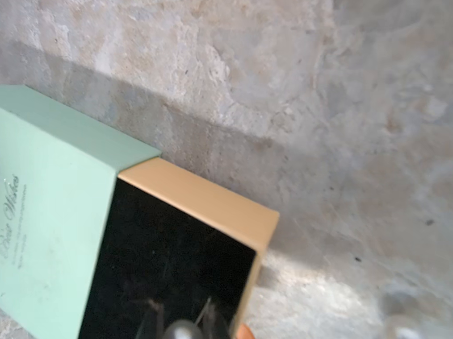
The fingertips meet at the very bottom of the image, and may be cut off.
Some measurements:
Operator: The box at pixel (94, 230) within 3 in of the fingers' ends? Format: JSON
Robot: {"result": true}
